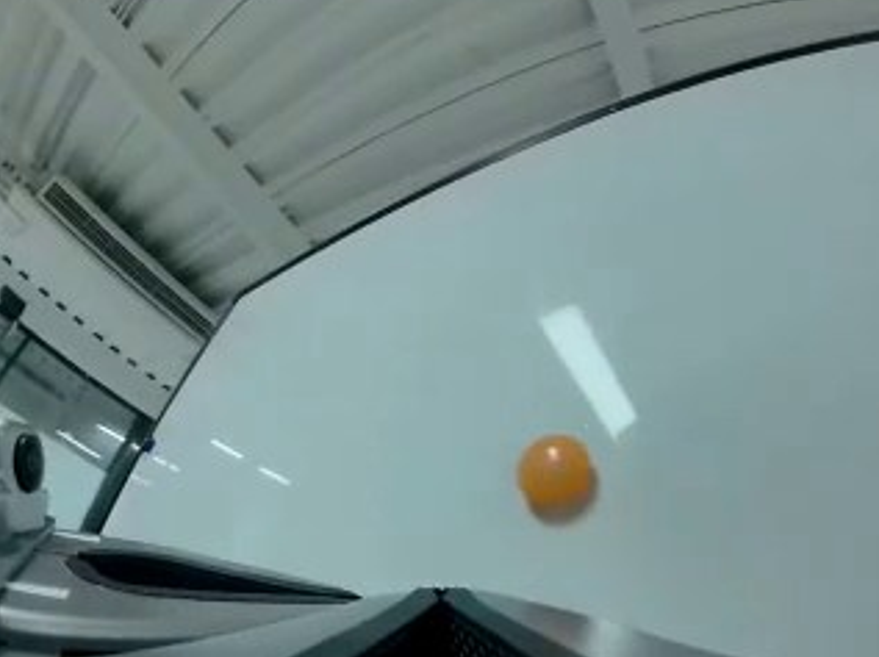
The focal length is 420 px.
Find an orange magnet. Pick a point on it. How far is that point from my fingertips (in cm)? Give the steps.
Where the fingertips would meet: at (420, 586), depth ≈ 10.7 cm
Orange magnet: at (558, 478), depth ≈ 15.5 cm
Ahead = object depth − fingertip depth = 15.5 − 10.7 = 4.8 cm
Right of the fingertips ≈ 5.0 cm
Down from the fingertips ≈ -1.9 cm
Straight-line distance = √(ahead² + right² + down²) = √(4.8² + 5.0² + (-1.9)²) = 7.2 cm
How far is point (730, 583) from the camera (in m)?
0.109
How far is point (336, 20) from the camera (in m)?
1.145
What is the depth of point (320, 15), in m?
1.131
